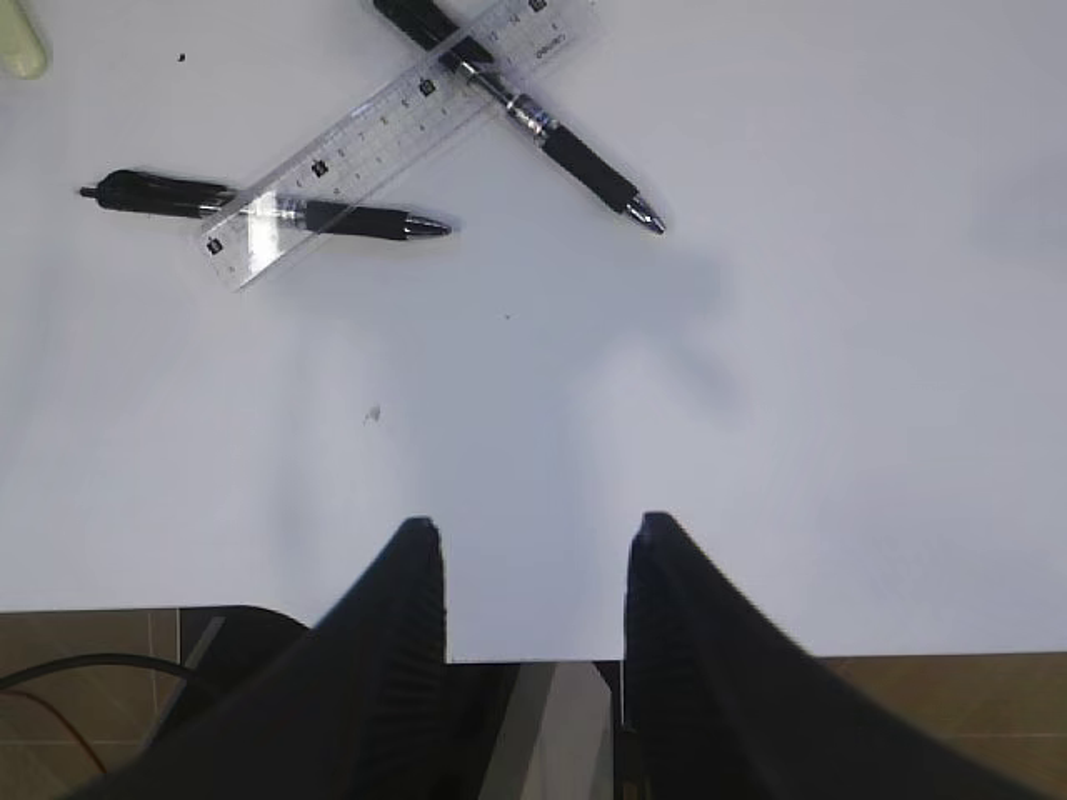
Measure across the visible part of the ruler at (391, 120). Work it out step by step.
Actual span ≈ 2.7 cm
Edge pixels: (374, 97), (420, 158)
Span in the image = sqrt((420 - 374)^2 + (158 - 97)^2) = 76 px
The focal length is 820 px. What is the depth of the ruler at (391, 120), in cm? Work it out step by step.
Distance = focal length * actual span / span in the image = 820 * 2.7 / 76 = 29.1 cm
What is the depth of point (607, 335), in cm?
30.4
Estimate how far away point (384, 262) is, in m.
0.31
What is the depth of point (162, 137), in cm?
32.4
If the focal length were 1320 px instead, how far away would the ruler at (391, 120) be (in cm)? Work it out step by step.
Distance = focal length * actual span / span in the image = 1320 * 2.7 / 76 = 46.9 cm
